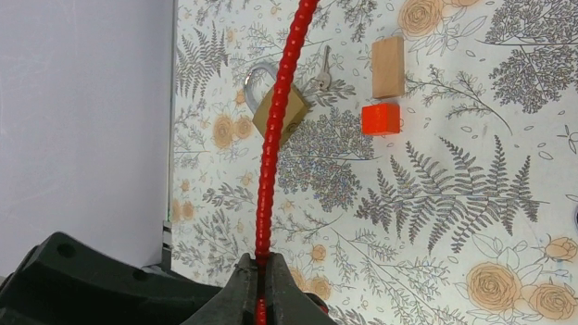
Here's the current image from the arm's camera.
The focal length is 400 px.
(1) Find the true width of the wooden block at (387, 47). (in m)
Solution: about 0.027 metres
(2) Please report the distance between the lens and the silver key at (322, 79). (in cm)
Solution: about 41.8 centimetres
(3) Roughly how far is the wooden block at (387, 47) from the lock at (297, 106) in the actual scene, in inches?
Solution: about 4.3 inches
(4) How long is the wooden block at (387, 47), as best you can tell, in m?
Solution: about 0.051 metres
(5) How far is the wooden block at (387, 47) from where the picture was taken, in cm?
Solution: about 35.2 centimetres
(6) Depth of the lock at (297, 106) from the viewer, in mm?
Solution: about 427 millimetres
